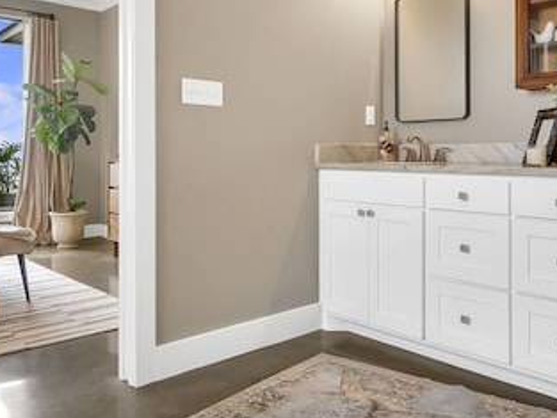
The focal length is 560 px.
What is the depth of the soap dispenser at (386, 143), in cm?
342.8
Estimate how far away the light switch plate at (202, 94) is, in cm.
264.1
